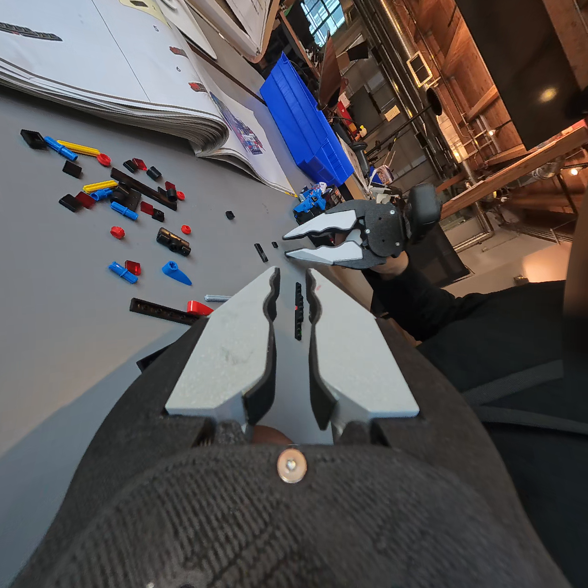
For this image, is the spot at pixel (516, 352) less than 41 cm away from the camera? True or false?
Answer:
True.
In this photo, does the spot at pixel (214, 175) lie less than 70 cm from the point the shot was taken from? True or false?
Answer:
True.
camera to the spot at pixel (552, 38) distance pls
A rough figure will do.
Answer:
278 cm.
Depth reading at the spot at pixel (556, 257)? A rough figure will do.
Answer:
426 cm.
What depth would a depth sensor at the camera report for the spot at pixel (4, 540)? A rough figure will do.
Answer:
8 cm.
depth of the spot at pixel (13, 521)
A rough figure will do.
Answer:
8 cm.
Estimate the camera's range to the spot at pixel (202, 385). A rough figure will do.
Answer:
7 cm.
